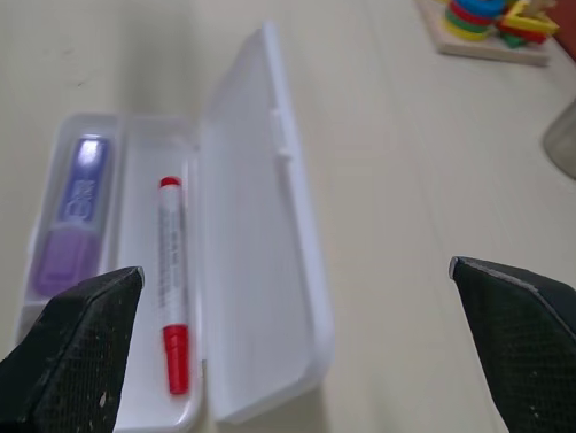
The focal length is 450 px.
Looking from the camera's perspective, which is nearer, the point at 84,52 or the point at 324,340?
the point at 324,340

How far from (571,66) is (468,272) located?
50.6 centimetres

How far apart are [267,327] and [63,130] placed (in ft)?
0.65

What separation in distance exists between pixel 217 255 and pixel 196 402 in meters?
0.07

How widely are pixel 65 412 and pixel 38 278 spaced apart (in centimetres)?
18.0

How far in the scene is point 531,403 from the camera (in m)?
0.07

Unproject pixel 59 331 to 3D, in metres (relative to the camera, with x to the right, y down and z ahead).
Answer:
(-0.036, 0.018, 0.067)

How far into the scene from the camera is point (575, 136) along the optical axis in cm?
38.1

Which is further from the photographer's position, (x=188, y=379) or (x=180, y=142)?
(x=180, y=142)

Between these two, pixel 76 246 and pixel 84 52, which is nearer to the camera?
pixel 76 246

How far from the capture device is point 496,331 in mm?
87

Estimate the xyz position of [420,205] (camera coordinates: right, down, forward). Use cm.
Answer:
(9.4, -0.8, 32.8)

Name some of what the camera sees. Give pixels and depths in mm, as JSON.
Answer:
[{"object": "open case", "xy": [263, 186], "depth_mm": 205}]

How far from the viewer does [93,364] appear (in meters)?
0.07

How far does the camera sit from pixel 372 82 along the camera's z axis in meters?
0.40

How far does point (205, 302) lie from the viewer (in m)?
0.23

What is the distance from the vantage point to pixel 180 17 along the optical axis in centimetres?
38.7

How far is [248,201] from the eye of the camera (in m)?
0.22
